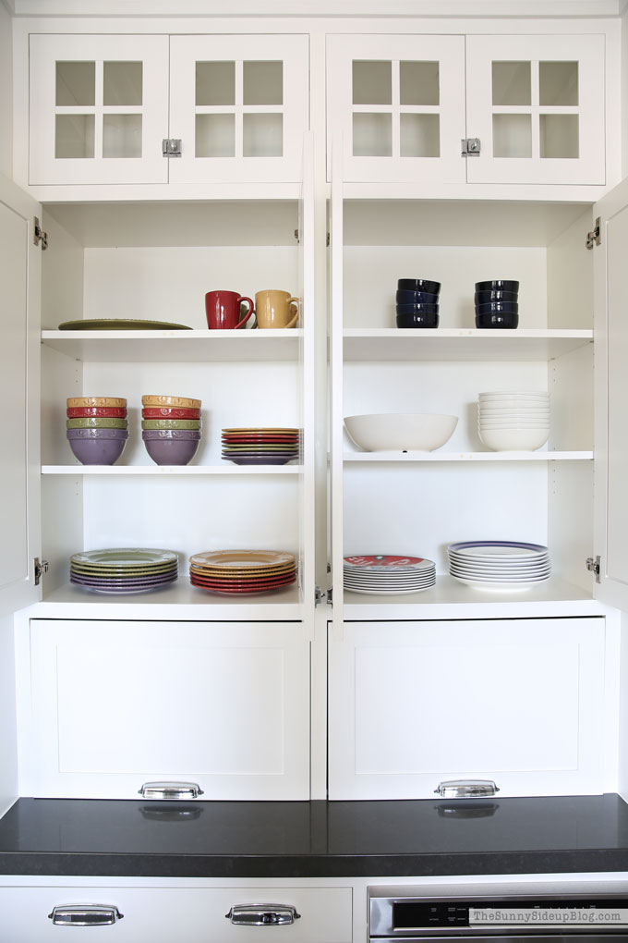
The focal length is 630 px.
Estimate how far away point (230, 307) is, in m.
1.574
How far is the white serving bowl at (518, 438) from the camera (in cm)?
157.6
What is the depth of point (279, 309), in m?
1.546
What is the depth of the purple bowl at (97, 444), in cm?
156.9
